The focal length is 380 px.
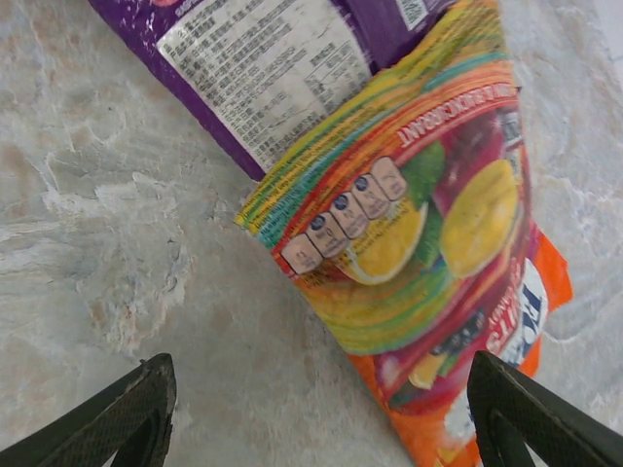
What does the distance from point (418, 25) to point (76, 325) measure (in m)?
0.14

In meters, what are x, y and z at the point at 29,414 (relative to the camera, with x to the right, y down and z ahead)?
(-0.072, 0.046, 0.096)

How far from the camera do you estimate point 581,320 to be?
23.8 centimetres

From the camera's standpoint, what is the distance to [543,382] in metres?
0.21

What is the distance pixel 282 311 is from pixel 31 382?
0.237ft

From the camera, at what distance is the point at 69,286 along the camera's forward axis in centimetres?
10.2

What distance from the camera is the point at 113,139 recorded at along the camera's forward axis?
110 mm

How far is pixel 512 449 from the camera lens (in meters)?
0.08

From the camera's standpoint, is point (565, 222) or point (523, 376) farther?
point (565, 222)

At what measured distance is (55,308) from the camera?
0.327ft

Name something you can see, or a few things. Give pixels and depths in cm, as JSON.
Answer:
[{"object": "purple packet", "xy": [282, 58], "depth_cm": 10.9}, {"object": "orange packet", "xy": [540, 292], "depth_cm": 19.1}, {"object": "multicoloured packet", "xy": [409, 224], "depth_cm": 11.0}, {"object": "table", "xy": [127, 254], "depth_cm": 10.9}]

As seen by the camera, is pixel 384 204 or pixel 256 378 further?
pixel 256 378

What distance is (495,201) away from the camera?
0.434 feet

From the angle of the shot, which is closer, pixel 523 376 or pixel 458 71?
pixel 523 376

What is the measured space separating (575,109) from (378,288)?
0.771 feet

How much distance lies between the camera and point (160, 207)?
0.12 meters

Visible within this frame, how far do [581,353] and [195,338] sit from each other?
0.24m

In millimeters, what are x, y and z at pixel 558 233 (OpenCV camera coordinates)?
(148, -1, 230)
